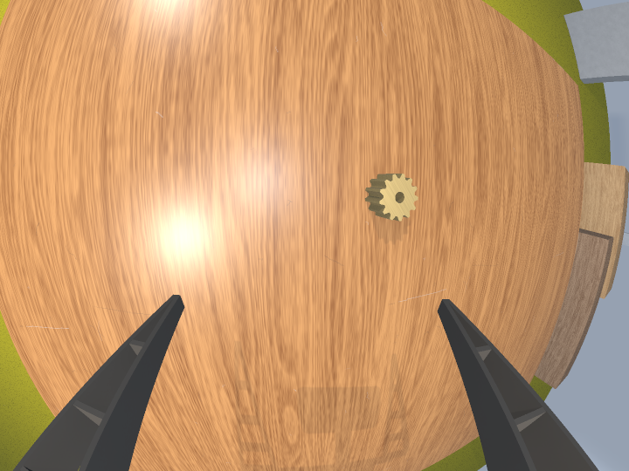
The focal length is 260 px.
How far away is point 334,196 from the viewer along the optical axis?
0.545 feet

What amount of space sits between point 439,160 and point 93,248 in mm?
253

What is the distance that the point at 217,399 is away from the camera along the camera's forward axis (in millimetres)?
173

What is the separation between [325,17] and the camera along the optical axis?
5.40 inches

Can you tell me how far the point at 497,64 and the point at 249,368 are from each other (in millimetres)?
364

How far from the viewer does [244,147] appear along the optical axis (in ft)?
0.47

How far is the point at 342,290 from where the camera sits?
182 millimetres

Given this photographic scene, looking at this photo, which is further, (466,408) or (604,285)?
(604,285)

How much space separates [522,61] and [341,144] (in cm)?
28.3

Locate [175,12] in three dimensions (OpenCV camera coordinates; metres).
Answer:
(-0.088, -0.142, 0.109)

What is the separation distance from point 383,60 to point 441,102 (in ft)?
0.19

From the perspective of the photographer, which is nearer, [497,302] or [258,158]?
[258,158]

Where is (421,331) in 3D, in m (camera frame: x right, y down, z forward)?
(0.098, 0.087, 0.218)

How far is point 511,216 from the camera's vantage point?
0.23 meters

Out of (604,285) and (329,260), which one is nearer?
(329,260)

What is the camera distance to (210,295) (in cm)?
15.6

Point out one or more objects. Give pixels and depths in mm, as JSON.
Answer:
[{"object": "gear", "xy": [389, 194], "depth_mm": 156}]

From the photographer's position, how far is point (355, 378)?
0.679 ft
